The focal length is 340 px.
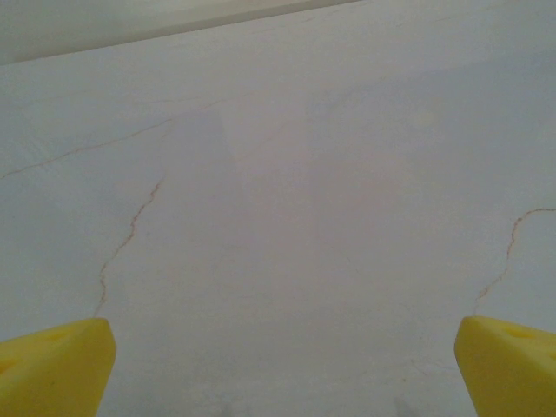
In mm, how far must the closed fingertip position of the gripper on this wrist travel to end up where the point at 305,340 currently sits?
63

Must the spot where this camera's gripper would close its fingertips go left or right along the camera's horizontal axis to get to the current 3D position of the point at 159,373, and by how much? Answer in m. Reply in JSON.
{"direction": "left", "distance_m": 0.054}

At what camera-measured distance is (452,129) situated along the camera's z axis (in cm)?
22.3

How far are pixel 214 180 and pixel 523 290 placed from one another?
17.5 centimetres

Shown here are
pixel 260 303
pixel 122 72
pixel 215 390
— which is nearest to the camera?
pixel 215 390

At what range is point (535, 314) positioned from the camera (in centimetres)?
14.6

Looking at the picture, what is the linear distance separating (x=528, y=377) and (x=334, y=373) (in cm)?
8.6

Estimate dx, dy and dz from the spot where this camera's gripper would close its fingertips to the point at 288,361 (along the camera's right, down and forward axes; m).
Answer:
(0.003, 0.031, 0.053)

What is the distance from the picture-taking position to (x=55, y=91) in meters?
0.32

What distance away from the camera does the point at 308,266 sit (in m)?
0.17

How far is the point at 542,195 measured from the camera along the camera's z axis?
18.3 centimetres

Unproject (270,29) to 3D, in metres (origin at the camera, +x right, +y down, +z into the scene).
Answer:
(-0.008, -0.179, 0.342)

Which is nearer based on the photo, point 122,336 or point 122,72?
point 122,336

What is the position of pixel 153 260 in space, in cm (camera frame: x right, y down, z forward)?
(-6.9, 2.9, 18.7)

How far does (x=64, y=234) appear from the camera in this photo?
20.6 cm

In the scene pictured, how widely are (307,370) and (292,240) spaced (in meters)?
0.07

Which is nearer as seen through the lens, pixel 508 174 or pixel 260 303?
pixel 260 303

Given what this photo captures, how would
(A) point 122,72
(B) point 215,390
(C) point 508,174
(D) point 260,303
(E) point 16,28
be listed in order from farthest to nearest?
(E) point 16,28 > (A) point 122,72 > (C) point 508,174 > (D) point 260,303 > (B) point 215,390

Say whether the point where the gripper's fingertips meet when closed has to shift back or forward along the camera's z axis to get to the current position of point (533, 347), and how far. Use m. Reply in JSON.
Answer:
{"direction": "back", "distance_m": 0.023}

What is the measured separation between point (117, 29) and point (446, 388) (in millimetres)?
448

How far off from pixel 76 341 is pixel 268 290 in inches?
3.90

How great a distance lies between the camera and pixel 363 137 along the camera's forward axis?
0.23 m

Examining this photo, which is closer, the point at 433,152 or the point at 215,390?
the point at 215,390

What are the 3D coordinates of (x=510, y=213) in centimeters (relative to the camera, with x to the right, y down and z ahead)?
(12.2, 0.3, 17.8)

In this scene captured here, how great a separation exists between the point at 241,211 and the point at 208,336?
0.07 m

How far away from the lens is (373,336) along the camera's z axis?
14.9 cm

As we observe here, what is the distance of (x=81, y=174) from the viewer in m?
0.24
